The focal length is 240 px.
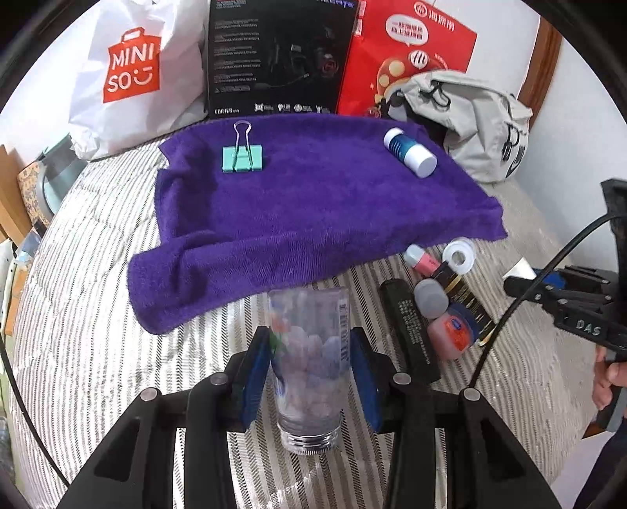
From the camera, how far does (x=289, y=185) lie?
22.1 cm

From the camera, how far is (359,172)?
25.1 cm

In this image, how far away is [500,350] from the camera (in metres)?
0.153

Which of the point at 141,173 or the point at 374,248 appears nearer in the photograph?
the point at 374,248

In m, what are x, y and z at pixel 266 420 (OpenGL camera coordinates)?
(-0.025, -0.084, -0.116)

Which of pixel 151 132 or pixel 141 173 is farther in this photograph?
pixel 151 132

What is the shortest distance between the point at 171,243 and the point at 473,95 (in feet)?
1.365

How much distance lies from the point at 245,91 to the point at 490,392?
18.38 inches

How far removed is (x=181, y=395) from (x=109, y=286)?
0.465 ft

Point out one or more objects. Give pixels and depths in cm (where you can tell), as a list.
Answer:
- flat black bar [410, 333]: 14.6 cm
- striped bedcover [98, 313]

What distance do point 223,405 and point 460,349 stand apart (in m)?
0.150

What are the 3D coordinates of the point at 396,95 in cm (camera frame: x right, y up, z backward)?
(14.0, 28.7, -29.6)

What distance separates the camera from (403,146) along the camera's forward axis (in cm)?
26.1

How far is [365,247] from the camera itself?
0.545ft

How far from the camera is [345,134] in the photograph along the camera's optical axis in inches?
11.40

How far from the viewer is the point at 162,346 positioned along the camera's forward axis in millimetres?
130

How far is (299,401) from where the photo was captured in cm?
9.6
